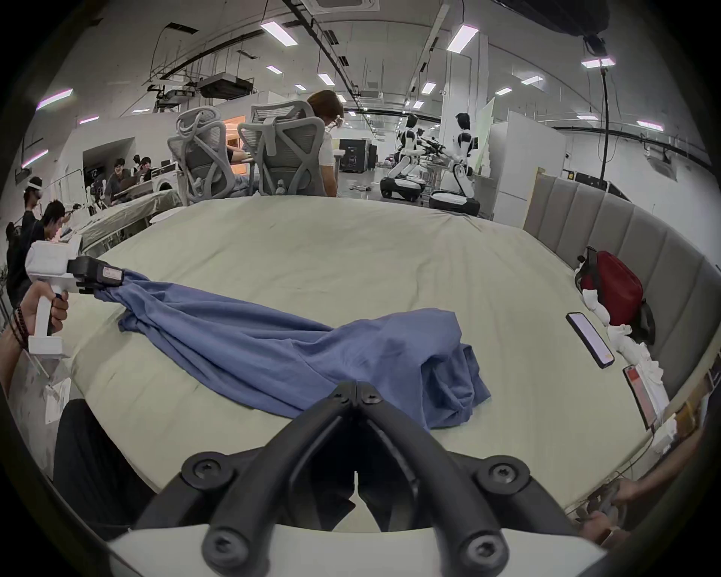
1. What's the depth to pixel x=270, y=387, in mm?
185 mm.
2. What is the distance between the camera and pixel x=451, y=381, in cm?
Pixel x=451, y=381 sits about 18.9 cm away.
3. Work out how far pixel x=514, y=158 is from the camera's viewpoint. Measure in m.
2.021 m from the camera.
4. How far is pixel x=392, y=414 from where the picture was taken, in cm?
Close to 7.5 cm.
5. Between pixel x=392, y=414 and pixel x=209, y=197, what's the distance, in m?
roughly 1.755 m
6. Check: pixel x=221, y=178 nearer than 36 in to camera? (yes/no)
No.
